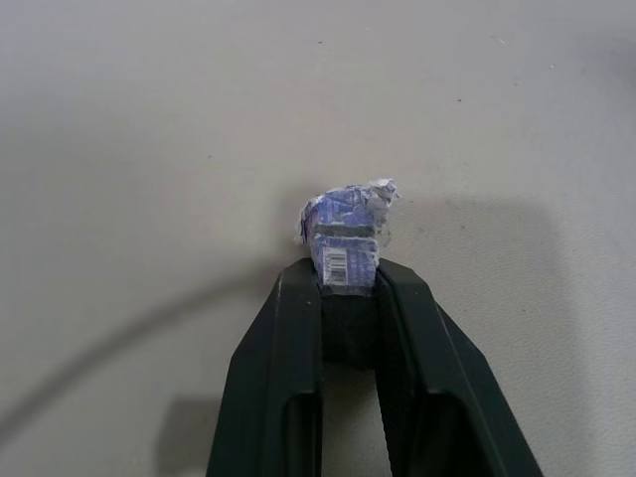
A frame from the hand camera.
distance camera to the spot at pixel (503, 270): 10.8 centimeters
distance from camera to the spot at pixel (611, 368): 9.7 centimeters
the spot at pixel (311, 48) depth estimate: 13.8 centimeters
